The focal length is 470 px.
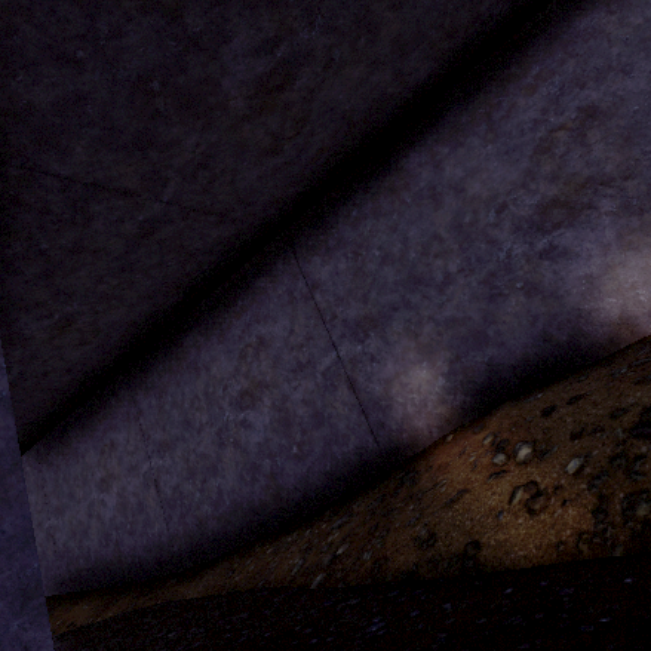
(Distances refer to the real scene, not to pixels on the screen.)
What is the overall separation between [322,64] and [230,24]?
35.1 inches

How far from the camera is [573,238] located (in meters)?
4.10

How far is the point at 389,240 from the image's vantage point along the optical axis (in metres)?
5.01

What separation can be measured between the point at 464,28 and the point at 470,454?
11.2 ft

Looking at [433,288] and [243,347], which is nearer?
[433,288]

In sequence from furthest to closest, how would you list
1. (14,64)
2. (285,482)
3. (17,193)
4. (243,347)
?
(243,347)
(285,482)
(17,193)
(14,64)

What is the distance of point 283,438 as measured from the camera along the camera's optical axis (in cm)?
579

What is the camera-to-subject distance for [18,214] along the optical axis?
3.67 metres

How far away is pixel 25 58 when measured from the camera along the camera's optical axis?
2606mm

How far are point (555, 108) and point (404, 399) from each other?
9.44 ft

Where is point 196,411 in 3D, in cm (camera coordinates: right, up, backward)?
(-189, -124, -672)

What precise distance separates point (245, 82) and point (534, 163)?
8.27 feet

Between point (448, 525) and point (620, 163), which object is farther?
point (620, 163)

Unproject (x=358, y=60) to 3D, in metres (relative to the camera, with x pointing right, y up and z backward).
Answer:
(0.24, 2.13, -3.81)

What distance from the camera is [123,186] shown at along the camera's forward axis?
3.92 meters

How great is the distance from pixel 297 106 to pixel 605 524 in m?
3.52

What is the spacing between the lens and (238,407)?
624cm

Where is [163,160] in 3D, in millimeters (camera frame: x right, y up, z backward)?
(-1385, 1400, -3857)

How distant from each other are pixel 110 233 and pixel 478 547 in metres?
3.98

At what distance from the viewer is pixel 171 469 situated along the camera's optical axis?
703 centimetres

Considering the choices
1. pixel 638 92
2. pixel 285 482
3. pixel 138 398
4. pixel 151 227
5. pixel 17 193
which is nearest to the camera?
pixel 17 193

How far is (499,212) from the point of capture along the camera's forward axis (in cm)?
441
